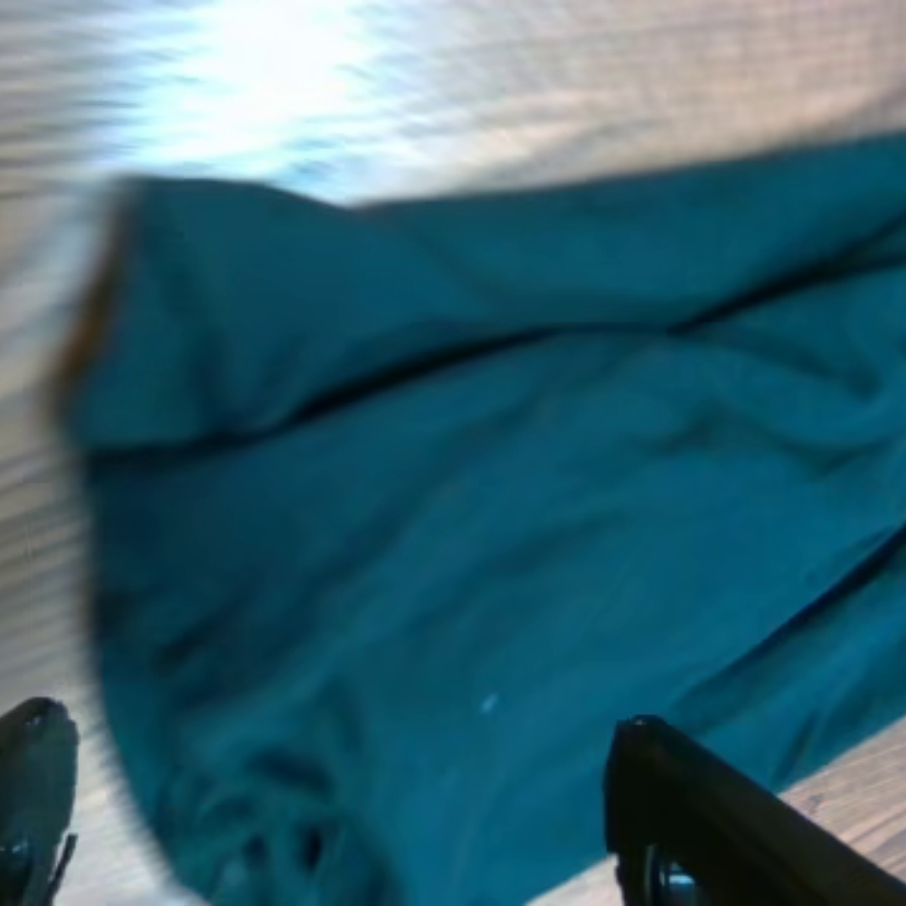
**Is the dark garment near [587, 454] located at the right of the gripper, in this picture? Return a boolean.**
True

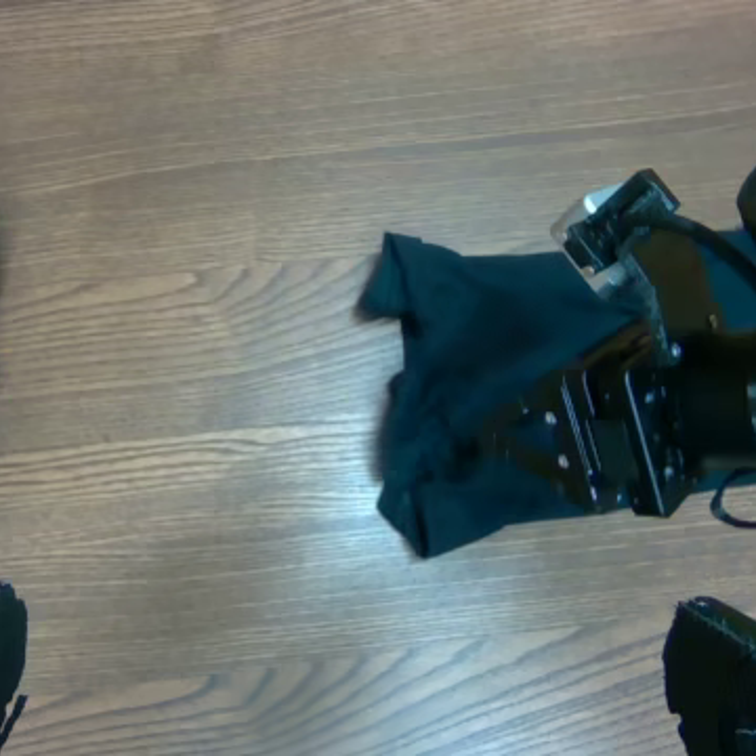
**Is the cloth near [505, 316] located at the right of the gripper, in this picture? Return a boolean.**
True

